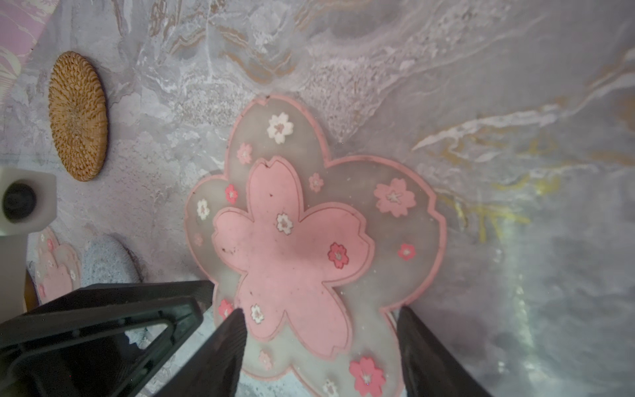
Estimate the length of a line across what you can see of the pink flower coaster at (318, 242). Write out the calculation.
Actual size ≈ 12.8 cm
Opposite edges: (269, 378), (336, 159)
Size in pixels = √((336 - 269)² + (378 - 159)²) = 229 px
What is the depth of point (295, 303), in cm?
11.9
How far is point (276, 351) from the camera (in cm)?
12.9
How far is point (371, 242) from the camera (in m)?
0.099
